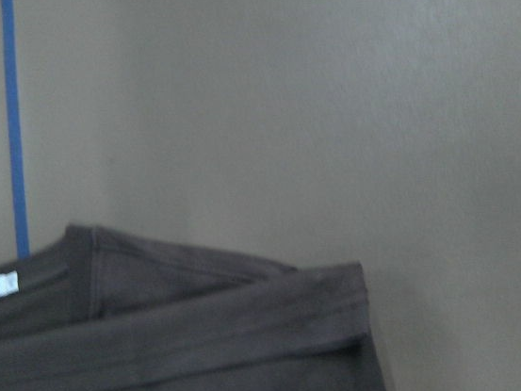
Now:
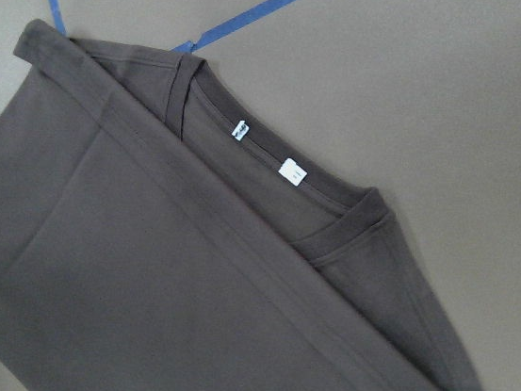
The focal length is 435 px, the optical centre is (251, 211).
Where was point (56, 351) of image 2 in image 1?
out of view
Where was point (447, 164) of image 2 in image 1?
out of view
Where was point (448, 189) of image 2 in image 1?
out of view
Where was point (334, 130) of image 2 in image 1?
out of view
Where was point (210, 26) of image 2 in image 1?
out of view
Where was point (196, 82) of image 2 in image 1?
out of view
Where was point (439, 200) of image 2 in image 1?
out of view
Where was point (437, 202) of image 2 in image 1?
out of view
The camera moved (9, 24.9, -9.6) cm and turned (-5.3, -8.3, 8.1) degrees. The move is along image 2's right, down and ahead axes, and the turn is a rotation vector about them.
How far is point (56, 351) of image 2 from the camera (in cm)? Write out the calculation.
Same point in image 1: out of view, so can't triangulate
Estimated depth ≈ 42.5 cm
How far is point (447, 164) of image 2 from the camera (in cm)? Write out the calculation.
Same point in image 1: out of view, so can't triangulate
Estimated depth ≈ 28.1 cm
